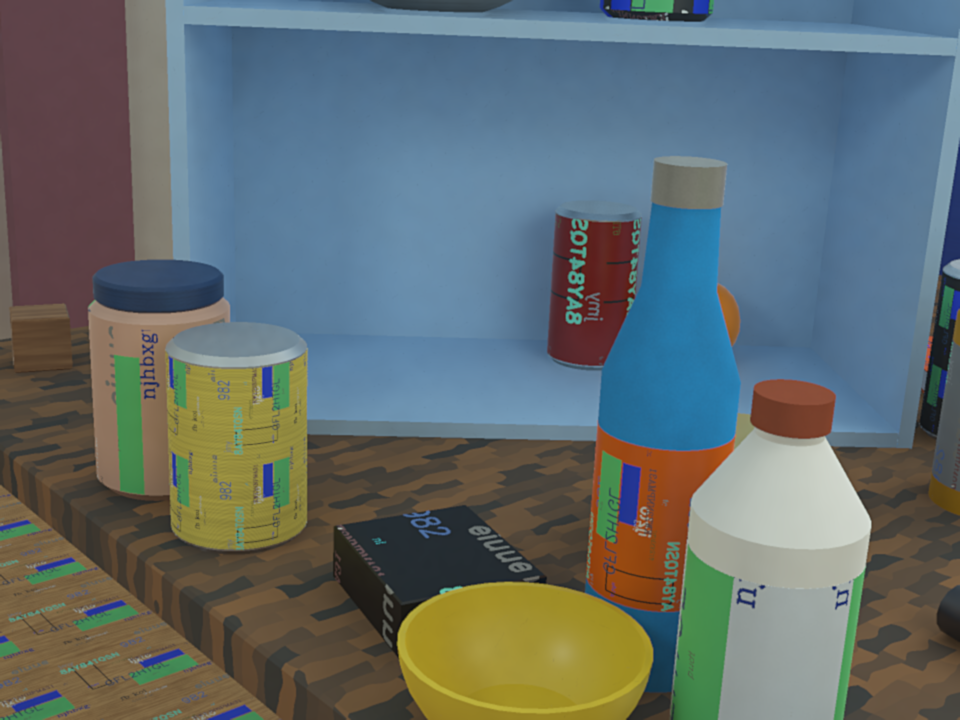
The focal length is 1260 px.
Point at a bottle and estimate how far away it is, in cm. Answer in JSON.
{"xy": [772, 571], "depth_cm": 45.6}
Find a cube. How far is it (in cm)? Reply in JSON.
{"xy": [40, 338], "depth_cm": 94.2}
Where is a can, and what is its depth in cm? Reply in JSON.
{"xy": [591, 280], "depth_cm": 95.0}
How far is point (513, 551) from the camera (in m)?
0.623
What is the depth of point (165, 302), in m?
0.698
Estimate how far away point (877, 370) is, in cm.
91.0
